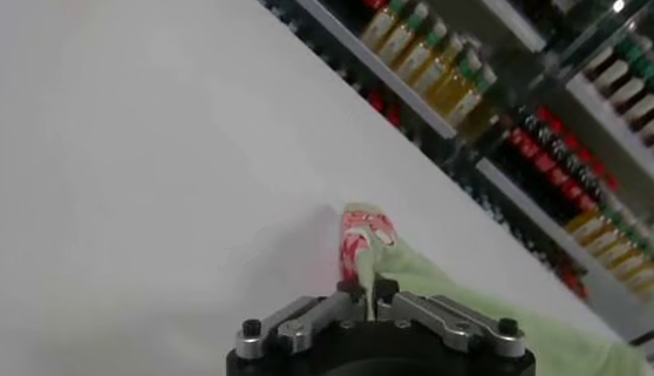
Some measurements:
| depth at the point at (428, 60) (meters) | 1.185 |
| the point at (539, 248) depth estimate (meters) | 1.544 |
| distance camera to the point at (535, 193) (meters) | 1.305 |
